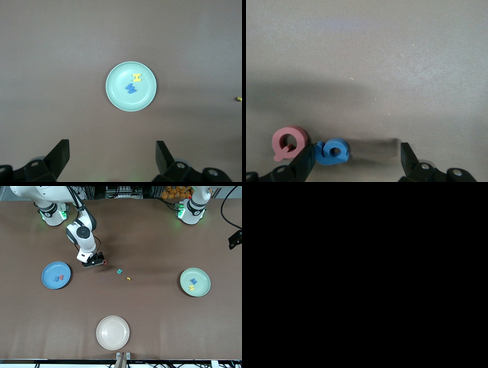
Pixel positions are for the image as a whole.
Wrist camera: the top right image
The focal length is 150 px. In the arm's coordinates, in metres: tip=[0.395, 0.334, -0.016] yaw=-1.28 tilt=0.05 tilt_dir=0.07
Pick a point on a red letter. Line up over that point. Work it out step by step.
Red letter: at (290, 141)
Going straight down, the gripper lands at: (358, 145)
Offset right in the picture ~ -0.071 m
Offset up in the picture ~ 0.009 m
Picture right, in the arm's axes = (cos(yaw), sin(yaw)) = (cos(-1.28), sin(-1.28)) = (0.287, -0.958)
Picture up, in the arm's axes = (-sin(yaw), cos(yaw)) = (0.958, 0.287)
Move = offset right * picture right + offset up * picture up = -0.071 * (0.287, -0.958) + 0.009 * (0.958, 0.287) = (-0.012, 0.071) m
Goal = tip + move = (0.395, 0.334) + (-0.012, 0.071) = (0.383, 0.405) m
Distance to move = sqrt((-0.012)**2 + 0.071**2) = 0.072 m
Lined up already (within 0.02 m)? 0.072 >= 0.02, so no
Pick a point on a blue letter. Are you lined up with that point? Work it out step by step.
Blue letter: at (334, 151)
Going straight down, the gripper lands at: (358, 145)
Offset right in the picture ~ -0.024 m
Offset up in the picture ~ -0.001 m
Picture right, in the arm's axes = (cos(yaw), sin(yaw)) = (cos(-1.28), sin(-1.28)) = (0.287, -0.958)
Picture up, in the arm's axes = (-sin(yaw), cos(yaw)) = (0.958, 0.287)
Move = offset right * picture right + offset up * picture up = -0.024 * (0.287, -0.958) + (-0.001) * (0.958, 0.287) = (-0.008, 0.023) m
Goal = tip + move = (0.395, 0.334) + (-0.008, 0.023) = (0.387, 0.357) m
Distance to move = sqrt((-0.008)**2 + 0.023**2) = 0.024 m
Lined up (within 0.02 m)? 0.024 >= 0.02, so no
